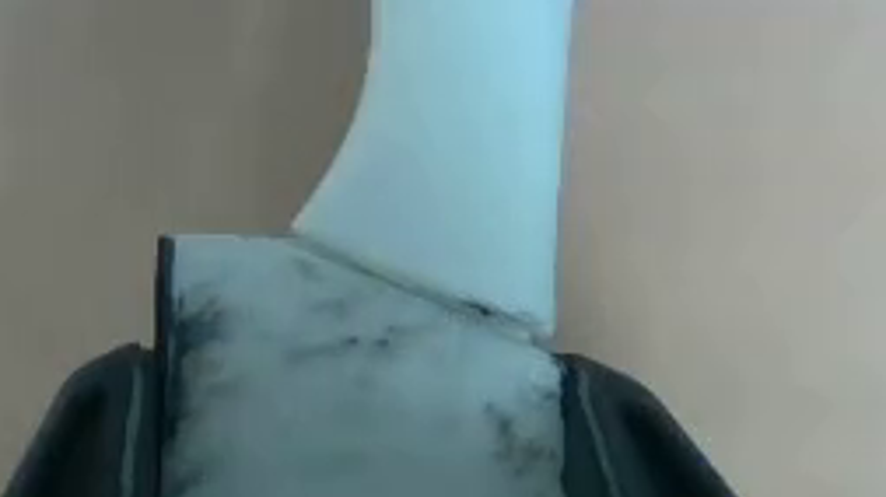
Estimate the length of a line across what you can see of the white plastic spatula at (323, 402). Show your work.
True span ≈ 4.4 cm
Edge pixels: (169, 396), (557, 412)
Span in pixels = √((557 − 169)² + (412 − 396)²) = 388 px
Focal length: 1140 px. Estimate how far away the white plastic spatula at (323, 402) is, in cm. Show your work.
Distance from the camera = focal length × true span / span in pixels = 1140 × 4.4 / 388 = 12.9 cm
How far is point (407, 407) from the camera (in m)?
0.128
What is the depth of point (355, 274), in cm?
13.1
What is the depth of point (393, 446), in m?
0.127
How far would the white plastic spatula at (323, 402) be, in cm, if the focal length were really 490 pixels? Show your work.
Distance from the camera = focal length × true span / span in pixels = 490 × 4.4 / 388 = 5.6 cm
